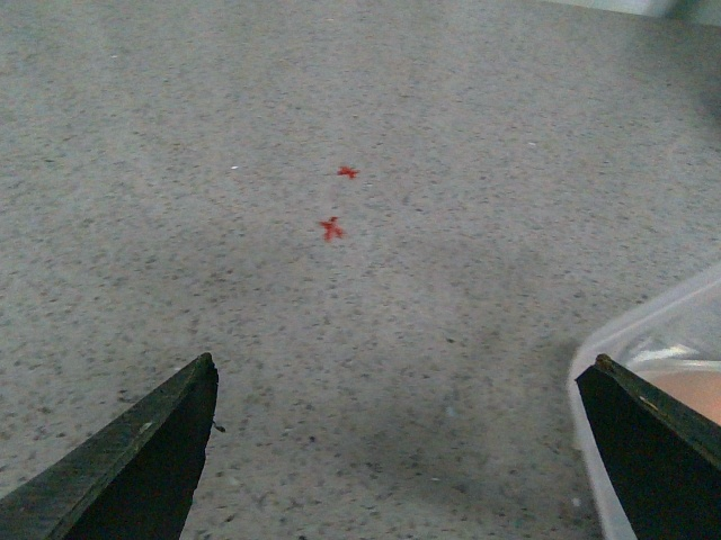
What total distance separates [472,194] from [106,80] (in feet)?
0.864

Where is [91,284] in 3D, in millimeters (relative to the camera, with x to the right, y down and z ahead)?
(-126, 3, 211)

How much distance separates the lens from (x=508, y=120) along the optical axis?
0.315 meters

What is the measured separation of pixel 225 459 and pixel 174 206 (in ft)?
0.460

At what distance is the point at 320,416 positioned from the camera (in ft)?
0.593

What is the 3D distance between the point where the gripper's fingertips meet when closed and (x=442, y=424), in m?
0.093

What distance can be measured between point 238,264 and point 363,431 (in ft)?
0.334

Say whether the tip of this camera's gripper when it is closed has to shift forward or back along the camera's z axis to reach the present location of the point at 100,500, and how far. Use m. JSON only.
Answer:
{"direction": "back", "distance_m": 0.040}

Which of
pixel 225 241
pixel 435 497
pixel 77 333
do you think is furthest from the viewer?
pixel 225 241

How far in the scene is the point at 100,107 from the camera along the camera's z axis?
0.960ft

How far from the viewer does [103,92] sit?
302 millimetres

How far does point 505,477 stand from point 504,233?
12.9 centimetres

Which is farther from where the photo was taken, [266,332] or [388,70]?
[388,70]

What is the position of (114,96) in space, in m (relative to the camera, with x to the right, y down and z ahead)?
(-0.165, -0.122, 0.300)

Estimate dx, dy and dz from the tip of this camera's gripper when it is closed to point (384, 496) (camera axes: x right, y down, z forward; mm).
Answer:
(0, 60, 63)

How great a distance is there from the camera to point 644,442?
0.266ft

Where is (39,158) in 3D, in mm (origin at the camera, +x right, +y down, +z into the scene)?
(-186, -70, 260)

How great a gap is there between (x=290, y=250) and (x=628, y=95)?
0.303m

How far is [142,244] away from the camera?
0.227 metres

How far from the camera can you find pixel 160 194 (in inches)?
9.80

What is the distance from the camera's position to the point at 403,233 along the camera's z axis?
0.799ft

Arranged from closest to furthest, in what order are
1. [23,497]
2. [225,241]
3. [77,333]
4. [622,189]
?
[23,497] → [77,333] → [225,241] → [622,189]

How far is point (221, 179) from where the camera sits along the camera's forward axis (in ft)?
0.850

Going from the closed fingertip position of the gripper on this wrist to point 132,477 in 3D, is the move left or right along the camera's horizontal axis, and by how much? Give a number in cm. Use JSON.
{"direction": "left", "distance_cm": 4.3}

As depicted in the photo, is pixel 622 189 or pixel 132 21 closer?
pixel 622 189

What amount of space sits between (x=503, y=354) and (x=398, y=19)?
330 millimetres

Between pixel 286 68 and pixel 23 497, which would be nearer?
pixel 23 497
